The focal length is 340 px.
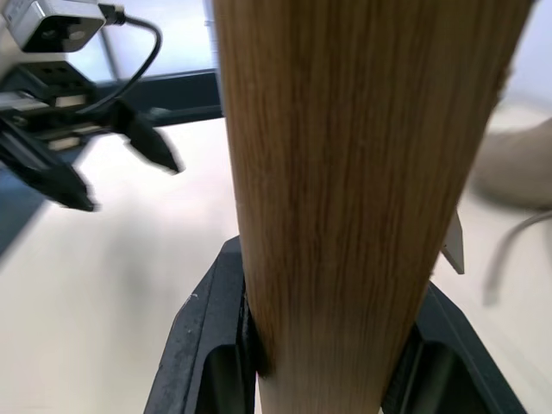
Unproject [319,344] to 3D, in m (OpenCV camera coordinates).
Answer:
(0.009, 0.025, 0.060)

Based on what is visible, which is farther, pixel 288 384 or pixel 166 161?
pixel 166 161

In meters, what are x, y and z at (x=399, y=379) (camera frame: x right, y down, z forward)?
(0.024, 0.033, 0.063)

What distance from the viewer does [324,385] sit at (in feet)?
0.218

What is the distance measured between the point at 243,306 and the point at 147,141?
0.225m

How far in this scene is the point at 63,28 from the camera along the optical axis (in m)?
0.202

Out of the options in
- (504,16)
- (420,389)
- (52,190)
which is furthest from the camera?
(52,190)

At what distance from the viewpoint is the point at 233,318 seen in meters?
0.061

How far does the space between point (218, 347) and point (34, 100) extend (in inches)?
9.26

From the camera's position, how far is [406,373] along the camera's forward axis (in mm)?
62

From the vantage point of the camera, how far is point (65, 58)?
24.4 cm

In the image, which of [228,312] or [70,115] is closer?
[228,312]

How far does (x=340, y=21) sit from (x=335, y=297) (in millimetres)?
40

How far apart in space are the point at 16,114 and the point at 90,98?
0.059 m

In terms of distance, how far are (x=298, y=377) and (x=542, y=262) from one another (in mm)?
287

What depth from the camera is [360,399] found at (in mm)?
68

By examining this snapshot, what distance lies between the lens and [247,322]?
0.062m

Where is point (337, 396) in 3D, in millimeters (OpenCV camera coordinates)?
(13, 38, 68)

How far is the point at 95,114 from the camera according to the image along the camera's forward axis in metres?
0.250

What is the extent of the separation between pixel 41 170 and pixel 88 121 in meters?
0.080

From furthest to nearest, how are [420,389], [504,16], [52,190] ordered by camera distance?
[52,190], [420,389], [504,16]

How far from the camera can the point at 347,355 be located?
61 mm

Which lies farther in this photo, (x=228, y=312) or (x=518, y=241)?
(x=518, y=241)
